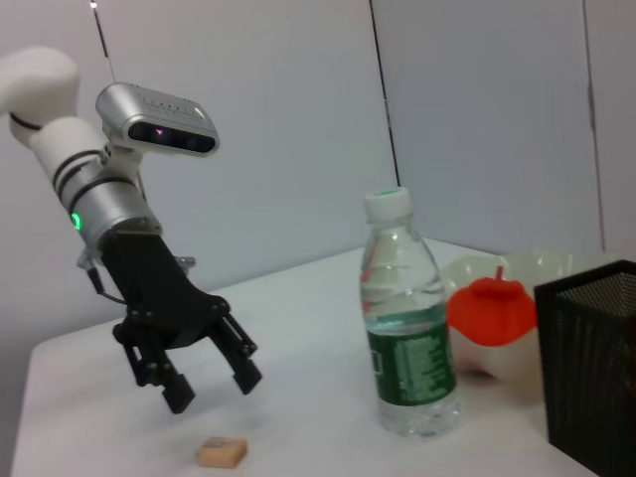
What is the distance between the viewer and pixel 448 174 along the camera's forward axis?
0.880m

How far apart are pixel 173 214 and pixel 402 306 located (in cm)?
55.9

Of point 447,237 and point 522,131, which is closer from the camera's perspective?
point 522,131

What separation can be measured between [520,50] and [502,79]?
4.5 centimetres

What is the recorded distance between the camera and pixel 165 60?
0.847 m

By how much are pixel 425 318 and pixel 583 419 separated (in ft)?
0.367

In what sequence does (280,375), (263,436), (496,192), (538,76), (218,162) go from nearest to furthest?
(263,436) → (280,375) → (538,76) → (496,192) → (218,162)

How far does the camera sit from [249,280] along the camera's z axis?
0.952 m

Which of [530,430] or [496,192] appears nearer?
[530,430]

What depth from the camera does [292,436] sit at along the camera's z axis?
46.8 centimetres

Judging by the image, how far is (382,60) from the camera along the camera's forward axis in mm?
955

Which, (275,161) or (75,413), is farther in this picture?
(275,161)

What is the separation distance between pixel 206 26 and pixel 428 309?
61.5 cm

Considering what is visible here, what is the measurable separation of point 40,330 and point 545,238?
2.250 feet

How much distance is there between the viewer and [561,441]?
38.7cm

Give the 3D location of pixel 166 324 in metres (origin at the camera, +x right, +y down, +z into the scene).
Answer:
(-0.109, 0.058, 0.416)

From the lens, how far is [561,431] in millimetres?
384

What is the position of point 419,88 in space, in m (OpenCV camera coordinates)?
(0.139, -0.221, 0.885)

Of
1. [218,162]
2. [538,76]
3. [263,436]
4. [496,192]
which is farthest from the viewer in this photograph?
[218,162]

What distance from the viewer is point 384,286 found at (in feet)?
1.352

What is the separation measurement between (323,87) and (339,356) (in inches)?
19.12

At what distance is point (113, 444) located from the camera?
511 mm

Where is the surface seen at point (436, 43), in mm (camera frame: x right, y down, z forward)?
(152, -267, 821)
